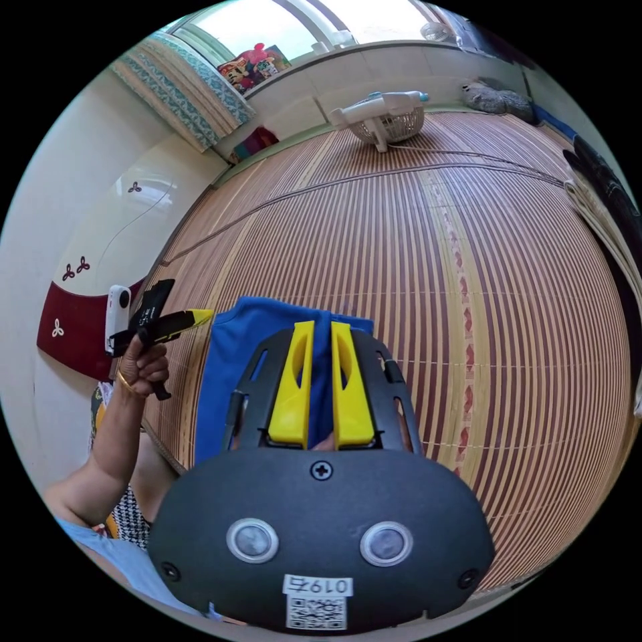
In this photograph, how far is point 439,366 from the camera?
0.197 m

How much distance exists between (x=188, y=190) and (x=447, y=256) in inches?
75.57

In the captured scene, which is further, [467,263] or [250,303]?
[250,303]

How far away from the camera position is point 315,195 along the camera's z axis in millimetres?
445

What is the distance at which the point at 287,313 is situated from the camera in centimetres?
26.1

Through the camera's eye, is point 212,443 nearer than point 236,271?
Yes

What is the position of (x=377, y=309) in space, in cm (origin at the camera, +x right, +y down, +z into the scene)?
(7.9, -2.7, 26.1)

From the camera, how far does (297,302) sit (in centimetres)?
32.7

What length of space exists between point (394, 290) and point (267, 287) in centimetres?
25.1

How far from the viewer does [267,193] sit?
604mm

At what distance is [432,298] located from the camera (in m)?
0.229

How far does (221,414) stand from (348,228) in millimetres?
413

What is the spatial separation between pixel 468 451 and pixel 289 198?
70.0 cm

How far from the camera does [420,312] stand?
0.231m

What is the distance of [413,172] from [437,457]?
55.0 cm

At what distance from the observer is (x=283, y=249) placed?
40.3 centimetres

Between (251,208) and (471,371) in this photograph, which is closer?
(471,371)

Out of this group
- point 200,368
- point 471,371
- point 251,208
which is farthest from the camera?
point 251,208

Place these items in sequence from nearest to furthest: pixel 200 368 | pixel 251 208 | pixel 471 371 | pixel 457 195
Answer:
pixel 471 371, pixel 457 195, pixel 200 368, pixel 251 208

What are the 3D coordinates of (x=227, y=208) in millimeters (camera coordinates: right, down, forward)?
(-486, -614, 778)

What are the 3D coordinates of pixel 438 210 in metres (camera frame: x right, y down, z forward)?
(0.212, -0.214, 0.266)

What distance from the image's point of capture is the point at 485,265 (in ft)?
0.660

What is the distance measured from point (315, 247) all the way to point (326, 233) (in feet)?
0.136
